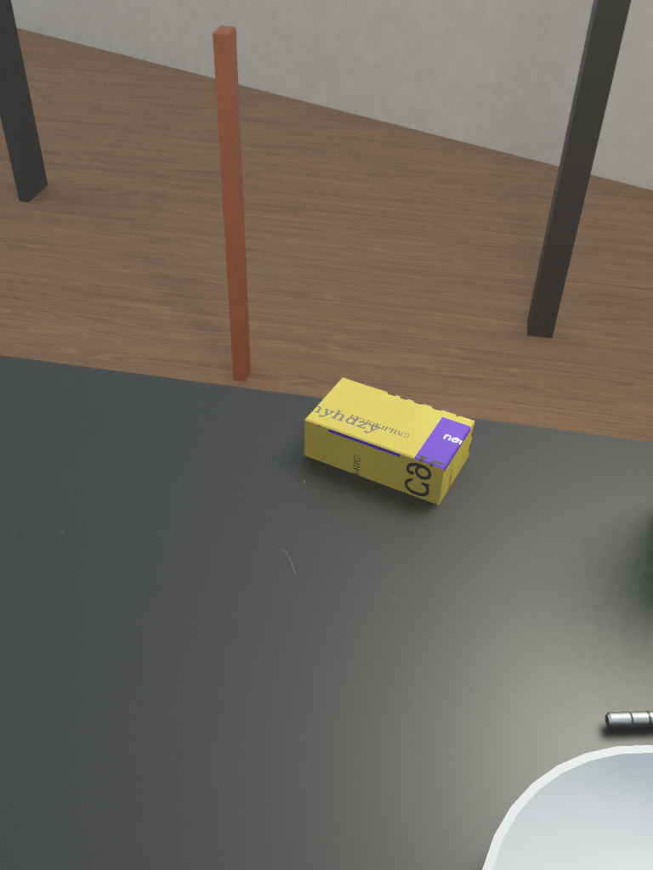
How far are the box seen at 388,439 and pixel 294,390 from each other? Tell me briefly.
About 1635 mm.
Checking: how far is pixel 296,474 from pixel 416,424? Tell me briefly.
About 72 mm apart.
Tell me the depth offset from pixel 296,474 to pixel 241,173. Tell me briefly.
1320 mm farther.
I want to know how far pixel 142,576 is from the camera. Tell me briefly.
Roughly 403 mm.
How much further from the lens than the box seen at 388,439 is pixel 294,390? Tell me briefly.
Approximately 1627 mm.
Is distance camera to pixel 416,424 smaller than 300 mm? (Y/N)
N
What distance is pixel 148,5 from the camera at? Tell me briefly.
Estimated at 3988 mm.
I want to know how far pixel 150,285 is from the camera. Answer in a sentence.
I'd say 2455 mm.
